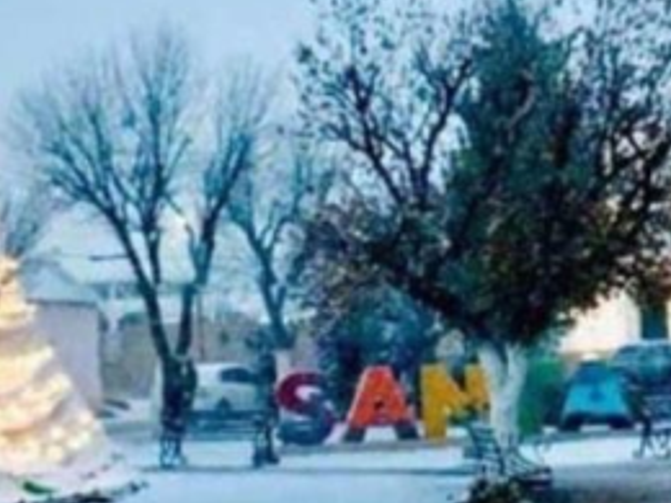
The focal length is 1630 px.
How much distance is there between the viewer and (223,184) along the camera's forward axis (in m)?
39.8

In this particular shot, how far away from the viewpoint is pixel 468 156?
17284 mm

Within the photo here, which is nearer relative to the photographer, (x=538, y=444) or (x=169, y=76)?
(x=538, y=444)

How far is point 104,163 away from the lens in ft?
127

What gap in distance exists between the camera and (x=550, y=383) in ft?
109

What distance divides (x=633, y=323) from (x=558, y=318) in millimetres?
39243

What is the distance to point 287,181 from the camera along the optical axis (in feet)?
139

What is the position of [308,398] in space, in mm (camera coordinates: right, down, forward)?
(-510, 2777, 30875)

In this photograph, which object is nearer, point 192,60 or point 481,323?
point 481,323

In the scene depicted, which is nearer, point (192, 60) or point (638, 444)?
point (638, 444)

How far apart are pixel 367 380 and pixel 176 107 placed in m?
11.3

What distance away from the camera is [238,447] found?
101 feet

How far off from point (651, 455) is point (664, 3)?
312 inches

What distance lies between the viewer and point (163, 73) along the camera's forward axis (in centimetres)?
3947

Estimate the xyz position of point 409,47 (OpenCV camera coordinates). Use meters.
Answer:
(0.85, -2.34, 18.71)

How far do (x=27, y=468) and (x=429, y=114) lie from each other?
33.5 feet

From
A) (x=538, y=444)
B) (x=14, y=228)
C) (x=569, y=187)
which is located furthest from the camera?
(x=14, y=228)

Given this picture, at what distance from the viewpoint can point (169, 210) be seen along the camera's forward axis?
133 feet

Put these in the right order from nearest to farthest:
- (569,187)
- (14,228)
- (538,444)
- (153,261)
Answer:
(569,187), (538,444), (153,261), (14,228)

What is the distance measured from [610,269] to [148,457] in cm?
1314

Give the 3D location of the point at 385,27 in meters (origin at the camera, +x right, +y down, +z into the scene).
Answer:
(0.58, -2.58, 18.73)

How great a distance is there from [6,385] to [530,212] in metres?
7.92

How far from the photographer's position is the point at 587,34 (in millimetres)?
17875
